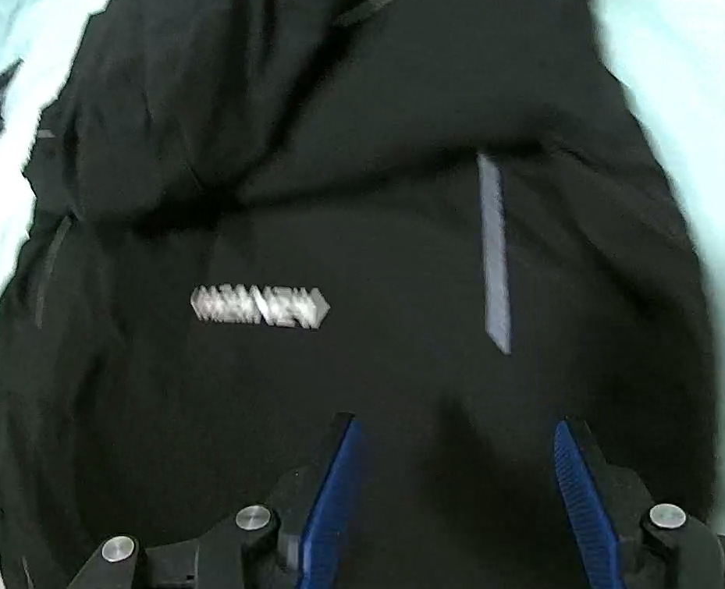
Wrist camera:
Estimate how far pixel <190, 170> lies from pixel <634, 500> in the physical scene. Give it in inches. Answer in JSON.
Answer: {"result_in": 8.6}
For this image, determine the depth of pixel <502, 246>. Give it in inches. Answer in JSON.
Answer: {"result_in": 6.6}
please estimate depth for pixel <719, 127>
Give it in inches. Answer in JSON.
Answer: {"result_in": 6.4}
How much more distant from the viewpoint is pixel <192, 92> than pixel <634, 500> (inches)? Answer in JSON.
Answer: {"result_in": 5.6}
How far apart are pixel <418, 176> and pixel <502, 246> in real space, point to point (inches)? Answer in JSON.
Answer: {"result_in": 1.8}
Which one is closer to the lens, pixel <563, 261> or pixel <418, 176>, in this image? Answer in JSON.
Answer: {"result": "pixel <563, 261>"}
what is distance between pixel <192, 92> and pixel <719, 127>
Give it in inches. Answer in JSON.
Answer: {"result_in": 9.9}
